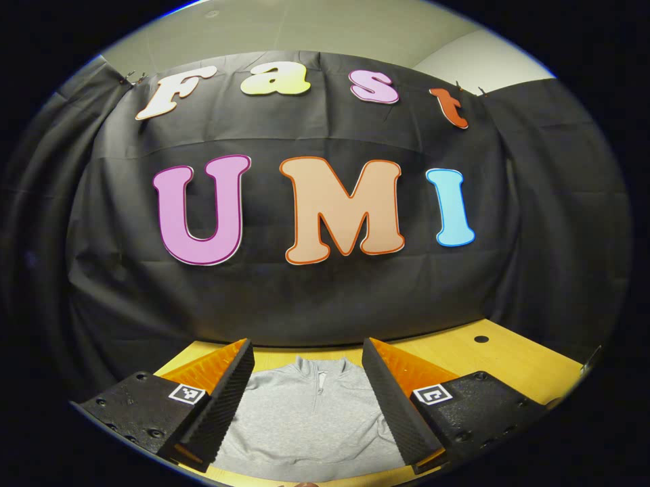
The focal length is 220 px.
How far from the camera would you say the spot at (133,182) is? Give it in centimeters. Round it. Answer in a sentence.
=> The depth is 46 centimeters.
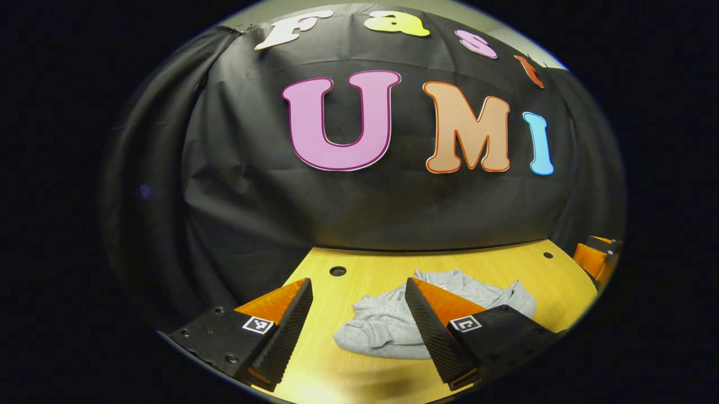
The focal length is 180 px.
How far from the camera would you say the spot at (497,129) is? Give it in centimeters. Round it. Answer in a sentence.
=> The depth is 33 centimeters.
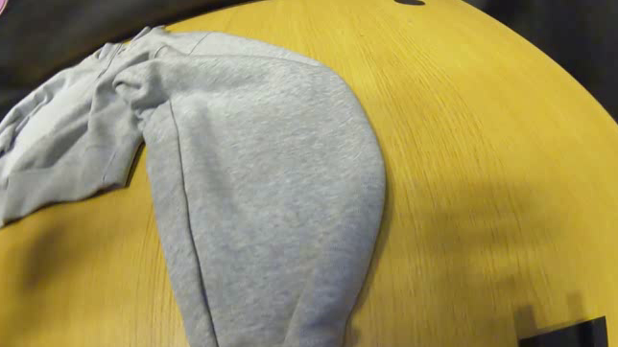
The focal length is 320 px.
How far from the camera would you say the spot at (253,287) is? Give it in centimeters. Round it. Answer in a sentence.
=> The depth is 15 centimeters.
